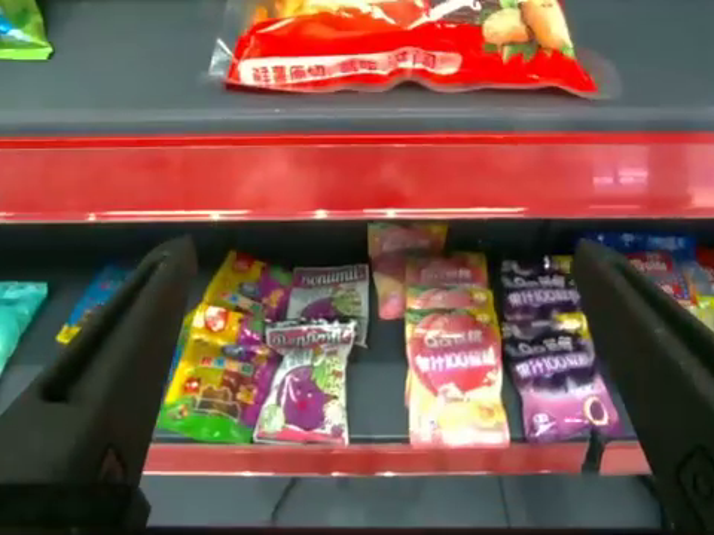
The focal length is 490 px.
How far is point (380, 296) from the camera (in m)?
0.652
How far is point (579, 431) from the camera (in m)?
0.540
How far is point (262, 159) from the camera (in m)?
0.268
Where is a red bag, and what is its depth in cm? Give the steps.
Position in the image: (329, 45)
Endpoints: (237, 43), (573, 48)
Size in pixels = √((573 − 237)² + (48 − 43)²) = 336 px
Physical size ≈ 17.0 cm
Distance from the camera = focal length × physical size ÷ size in pixels = 490 × 17.0 ÷ 336 = 24.8 cm
